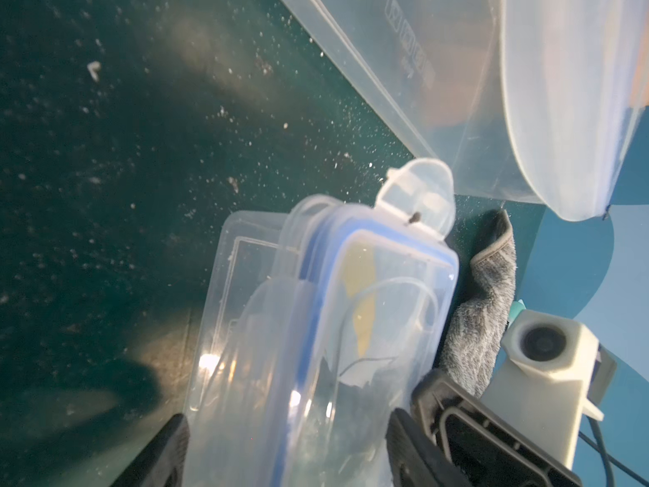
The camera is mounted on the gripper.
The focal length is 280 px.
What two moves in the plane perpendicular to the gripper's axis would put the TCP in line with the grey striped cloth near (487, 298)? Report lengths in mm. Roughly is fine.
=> 194 to the right, 68 down
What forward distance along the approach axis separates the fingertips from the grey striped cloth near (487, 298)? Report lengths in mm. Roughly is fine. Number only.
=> 165
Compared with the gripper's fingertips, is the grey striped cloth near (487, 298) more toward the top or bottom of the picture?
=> top
